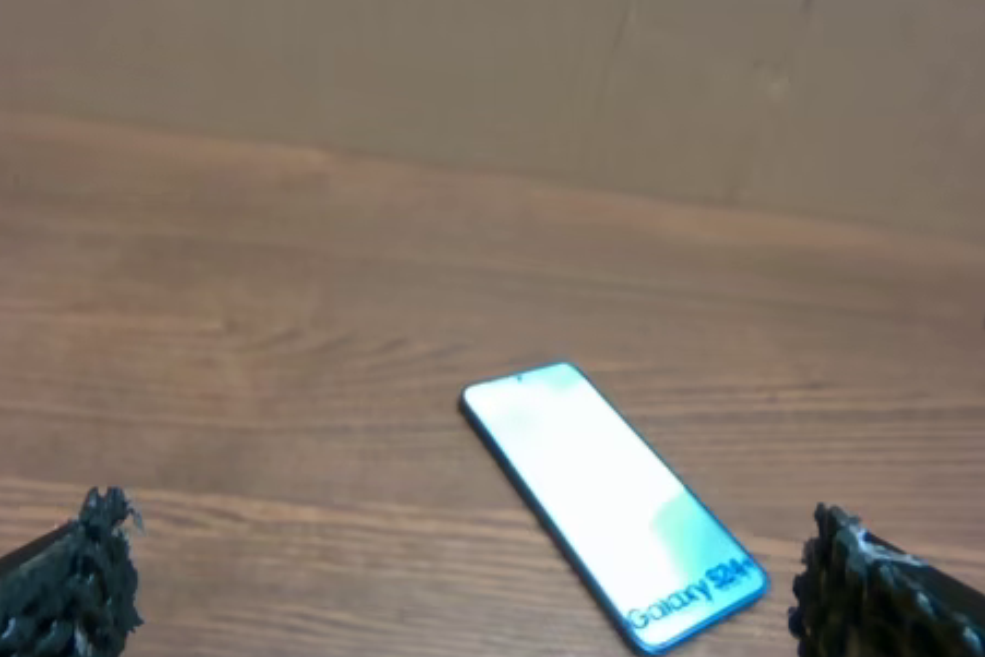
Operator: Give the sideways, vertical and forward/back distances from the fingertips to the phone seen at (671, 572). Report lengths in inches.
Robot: Right: 3.3 inches, down: 6.5 inches, forward: 5.9 inches.
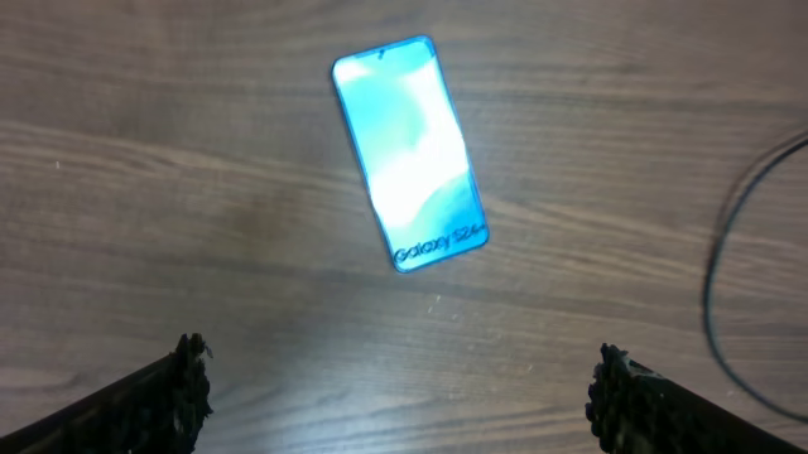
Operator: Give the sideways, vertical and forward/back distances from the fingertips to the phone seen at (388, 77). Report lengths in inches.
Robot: Left: 0.5 inches, up: 1.6 inches, forward: 9.1 inches.
